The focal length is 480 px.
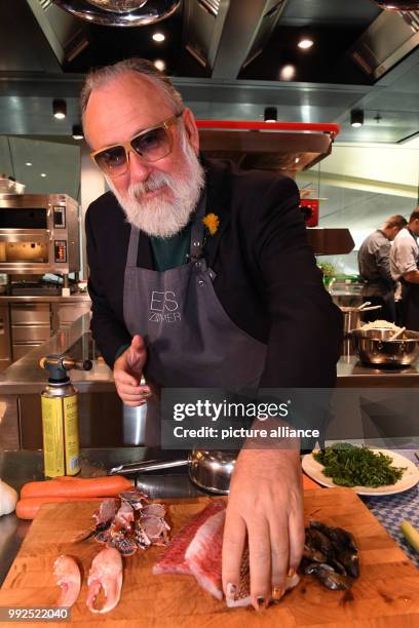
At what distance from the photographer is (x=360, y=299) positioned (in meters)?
5.57

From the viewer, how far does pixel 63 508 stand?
0.87m

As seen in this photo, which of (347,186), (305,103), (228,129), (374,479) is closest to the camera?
(374,479)

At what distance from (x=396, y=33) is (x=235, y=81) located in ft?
4.48

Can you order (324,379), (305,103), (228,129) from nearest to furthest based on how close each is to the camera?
(324,379) → (228,129) → (305,103)

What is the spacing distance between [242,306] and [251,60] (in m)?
3.11

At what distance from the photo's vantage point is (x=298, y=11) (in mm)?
3094

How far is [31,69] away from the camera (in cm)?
359

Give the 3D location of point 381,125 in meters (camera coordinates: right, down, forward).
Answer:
(1.88, -2.06, 5.31)

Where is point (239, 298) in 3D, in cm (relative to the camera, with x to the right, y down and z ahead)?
(7, -4, 118)

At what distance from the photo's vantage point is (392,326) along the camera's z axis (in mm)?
2172

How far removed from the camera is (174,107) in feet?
3.86

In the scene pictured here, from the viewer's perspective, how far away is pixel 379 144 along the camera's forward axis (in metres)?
6.43

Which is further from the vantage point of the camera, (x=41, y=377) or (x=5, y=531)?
(x=41, y=377)

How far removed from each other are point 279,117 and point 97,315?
158 inches

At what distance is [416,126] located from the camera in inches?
212

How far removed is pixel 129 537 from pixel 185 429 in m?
0.58

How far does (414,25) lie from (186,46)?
4.98 ft

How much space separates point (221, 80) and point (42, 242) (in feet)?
7.28

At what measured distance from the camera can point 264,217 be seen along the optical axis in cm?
109

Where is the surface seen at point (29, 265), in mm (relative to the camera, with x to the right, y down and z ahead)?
(-1741, -471, 4680)

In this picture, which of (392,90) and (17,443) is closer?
(17,443)

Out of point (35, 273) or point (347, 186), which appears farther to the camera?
point (347, 186)
